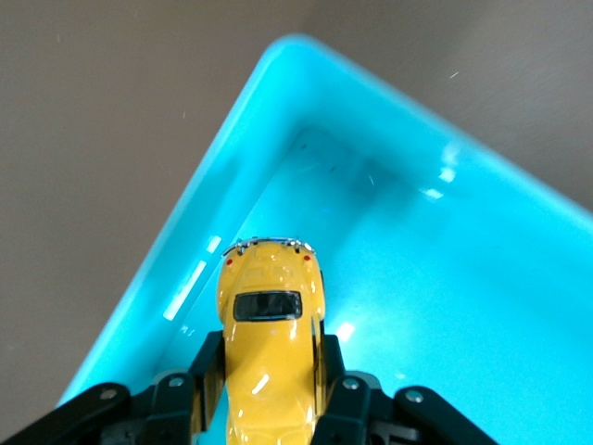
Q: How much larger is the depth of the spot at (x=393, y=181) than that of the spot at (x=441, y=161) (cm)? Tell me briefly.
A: That's about 5.9 cm.
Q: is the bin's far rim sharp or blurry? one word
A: Blurry
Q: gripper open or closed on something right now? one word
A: Closed
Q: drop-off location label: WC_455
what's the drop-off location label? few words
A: WC_455
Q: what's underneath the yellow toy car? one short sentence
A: The toy car is above a turquoise plastic bin.
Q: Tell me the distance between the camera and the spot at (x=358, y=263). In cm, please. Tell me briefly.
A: Estimated at 24.1 cm.
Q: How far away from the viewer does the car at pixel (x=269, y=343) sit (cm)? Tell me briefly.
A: Around 13.4 cm.
